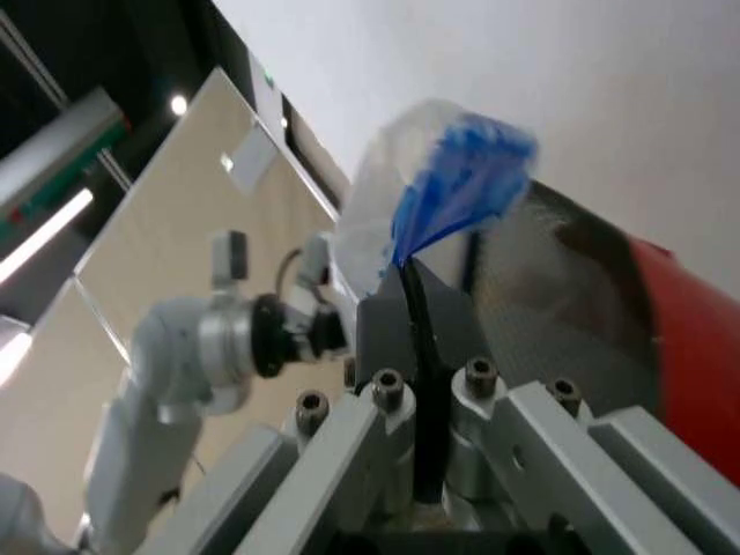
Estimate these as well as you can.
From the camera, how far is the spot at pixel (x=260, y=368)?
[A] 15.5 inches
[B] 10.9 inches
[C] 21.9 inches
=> A
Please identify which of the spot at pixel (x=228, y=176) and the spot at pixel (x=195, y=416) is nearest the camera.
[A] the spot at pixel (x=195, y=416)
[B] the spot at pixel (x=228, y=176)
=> A
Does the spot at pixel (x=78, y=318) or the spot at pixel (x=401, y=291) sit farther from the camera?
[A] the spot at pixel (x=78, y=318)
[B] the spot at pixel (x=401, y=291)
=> A
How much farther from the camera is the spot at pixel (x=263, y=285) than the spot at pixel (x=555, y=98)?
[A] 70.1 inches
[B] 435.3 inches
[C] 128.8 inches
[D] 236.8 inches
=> A
